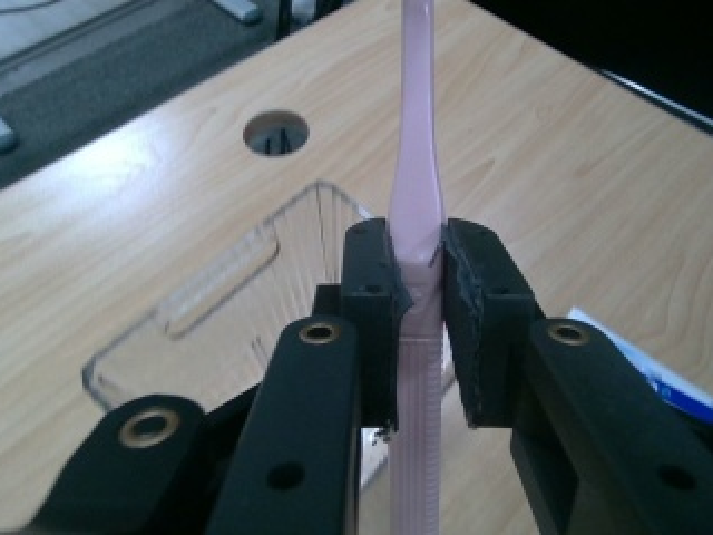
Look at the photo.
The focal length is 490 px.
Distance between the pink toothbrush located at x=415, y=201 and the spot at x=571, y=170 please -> approx. 29.0cm
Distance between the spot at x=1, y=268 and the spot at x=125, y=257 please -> approx. 7.4cm
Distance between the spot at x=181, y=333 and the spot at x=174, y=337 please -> approx. 0.3cm
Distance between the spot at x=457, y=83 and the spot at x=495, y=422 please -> approx. 36.6cm
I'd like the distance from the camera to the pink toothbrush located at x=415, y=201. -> approx. 10.7cm
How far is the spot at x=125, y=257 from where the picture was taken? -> approx. 31.4cm
